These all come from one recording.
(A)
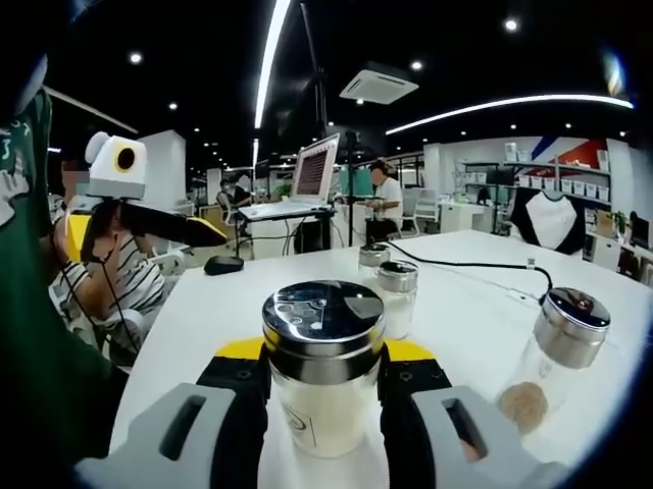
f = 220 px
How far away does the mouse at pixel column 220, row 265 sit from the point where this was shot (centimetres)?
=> 45.0cm
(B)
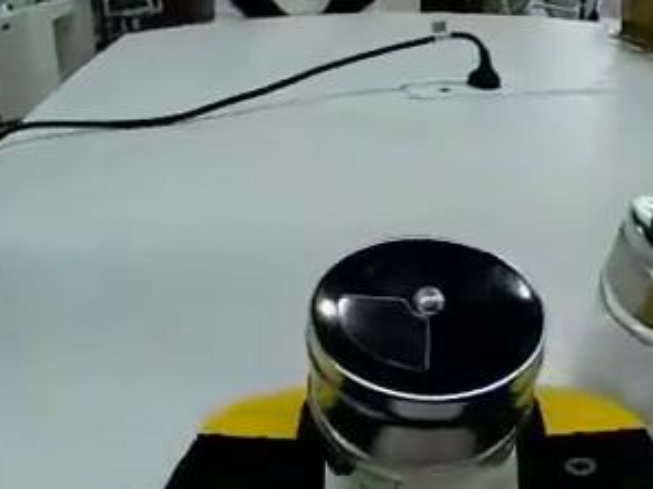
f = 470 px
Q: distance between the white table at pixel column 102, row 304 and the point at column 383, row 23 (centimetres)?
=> 79.3cm
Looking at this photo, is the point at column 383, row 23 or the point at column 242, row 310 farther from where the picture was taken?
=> The point at column 383, row 23
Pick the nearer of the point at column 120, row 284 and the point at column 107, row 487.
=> The point at column 107, row 487
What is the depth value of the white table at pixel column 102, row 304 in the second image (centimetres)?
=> 21.0cm
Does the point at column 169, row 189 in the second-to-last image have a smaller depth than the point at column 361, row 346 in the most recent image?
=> No
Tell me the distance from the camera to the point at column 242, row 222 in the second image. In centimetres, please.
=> 26.4cm
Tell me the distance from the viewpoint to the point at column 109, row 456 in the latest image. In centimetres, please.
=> 14.4cm
